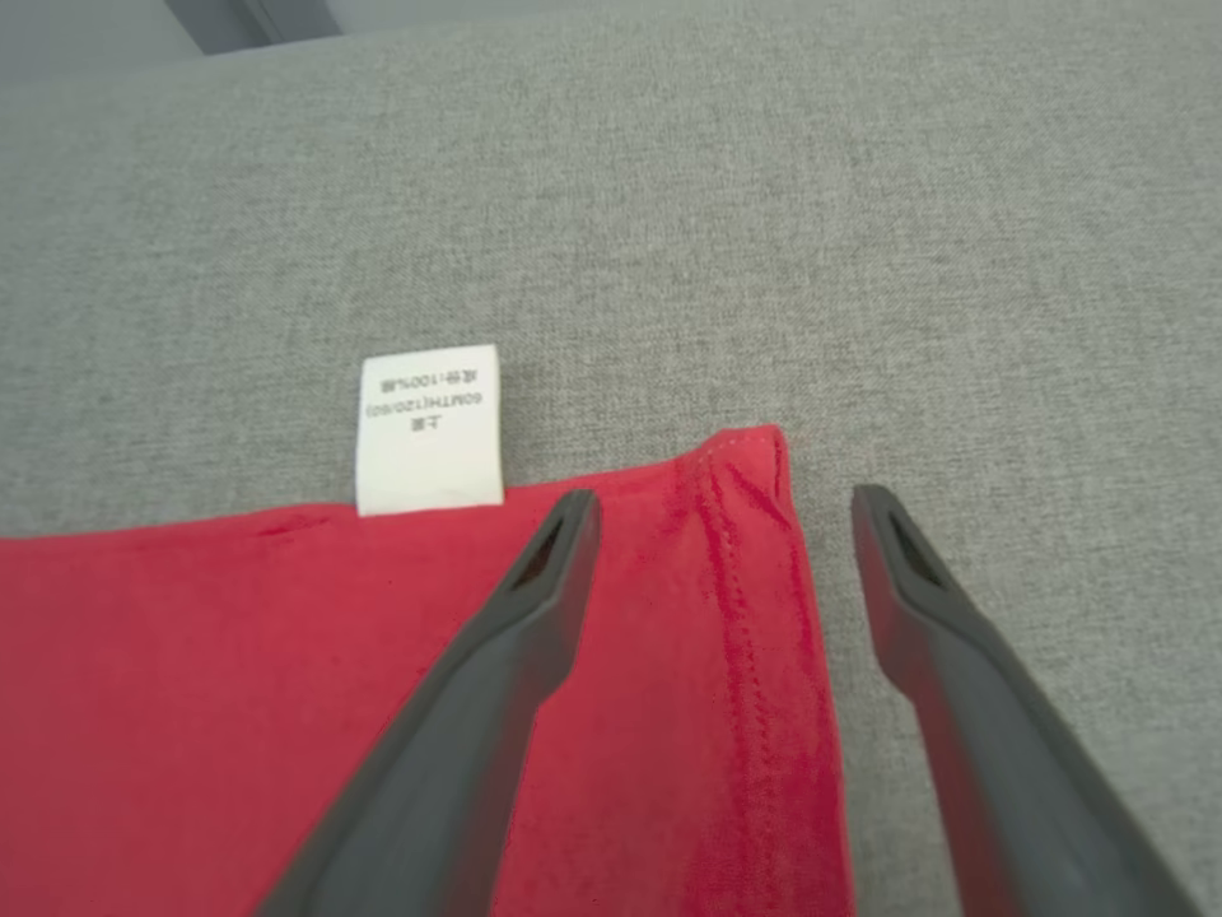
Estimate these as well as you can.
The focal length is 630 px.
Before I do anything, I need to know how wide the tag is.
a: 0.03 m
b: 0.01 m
a: 0.03 m
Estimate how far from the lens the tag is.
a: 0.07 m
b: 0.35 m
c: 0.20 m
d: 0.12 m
d: 0.12 m
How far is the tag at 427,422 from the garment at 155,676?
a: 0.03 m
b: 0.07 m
b: 0.07 m
